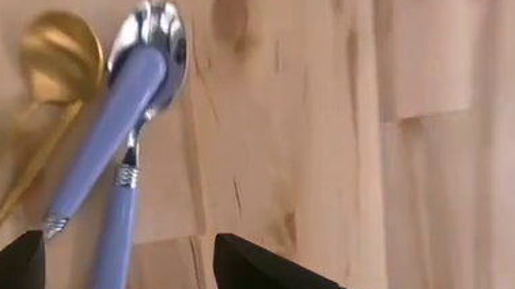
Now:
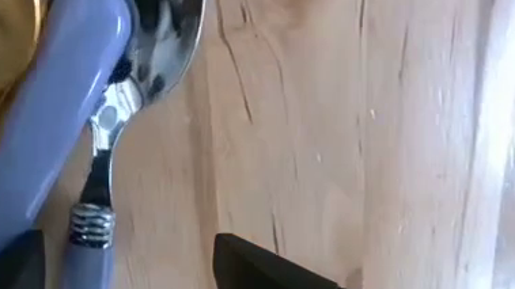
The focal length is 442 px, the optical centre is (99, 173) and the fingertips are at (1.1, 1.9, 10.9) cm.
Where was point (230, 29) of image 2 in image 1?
[202, 70]
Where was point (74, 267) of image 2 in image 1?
[116, 198]
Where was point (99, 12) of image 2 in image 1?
[151, 63]
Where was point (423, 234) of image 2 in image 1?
[332, 192]
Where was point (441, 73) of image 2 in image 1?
[330, 96]
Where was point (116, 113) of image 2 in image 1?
[145, 116]
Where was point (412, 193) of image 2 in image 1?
[321, 165]
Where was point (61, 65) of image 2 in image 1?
[127, 92]
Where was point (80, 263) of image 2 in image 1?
[120, 196]
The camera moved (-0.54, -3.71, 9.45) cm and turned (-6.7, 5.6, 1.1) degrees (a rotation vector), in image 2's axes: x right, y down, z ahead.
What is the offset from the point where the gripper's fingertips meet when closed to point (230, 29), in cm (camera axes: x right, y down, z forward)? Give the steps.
In image 1: (202, 70)
Lens distortion: small
Corrected for the turn = (202, 70) rotated by (6.7, -5.6, -1.1) degrees = (158, 14)
Disparity in x = 158 - 230 = -72 px
Pixels from centre = 158 - 99 = 59 px
Depth = (focal length · move right - pixels from centre · move ahead) / disparity = (442 · (-0.54) - 59 · 9.45) / (-72) = (-238.68 - 557.55) / (-72) = -796.23 / (-72) = 11.1 cm
Right of the camera = (x - centre x) · depth / focal length = (230 - 99) · 11.1 / 442 = 3.3 cm
Down from the camera = (y - centre y) · depth / focal length = (29 - 173) · 11.1 / 442 = -3.6 cm
From the fingertips = (right, down, depth) - fingertips = (3.3, -3.6, 11.1) - (1.1, 1.9, 10.9) = (2.2, -5.5, 0.2) cm
If I closed now, would that point be between the fingertips? no
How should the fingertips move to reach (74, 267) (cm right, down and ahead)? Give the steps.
In image 1: (116, 198)
Lens distortion: small
Corrected for the turn = (116, 198) rotated by (6.7, -5.6, -1.1) degrees = (73, 146)
Disparity in y = 146 - 267 = -121 px
Pixels from centre = 146 - 173 = -27 px
Depth = (focal length · move down - pixels from centre · move ahead) / disparity = (442 · (-3.71) - (-27) · 9.45) / (-121) = (-1639.82 - (-255.15)) / (-121) = -1384.67 / (-121) = 11.4 cm
Right of the camera = (x - centre x) · depth / focal length = (74 - 99) · 11.4 / 442 = -0.6 cm
Down from the camera = (y - centre y) · depth / focal length = (267 - 173) · 11.4 / 442 = 2.4 cm
From the fingertips = (right, down, depth) - fingertips = (-0.6, 2.4, 11.4) - (1.1, 1.9, 10.9) = (-1.7, 0.5, 0.5) cm
If I closed now, would that point be between the fingertips? yes
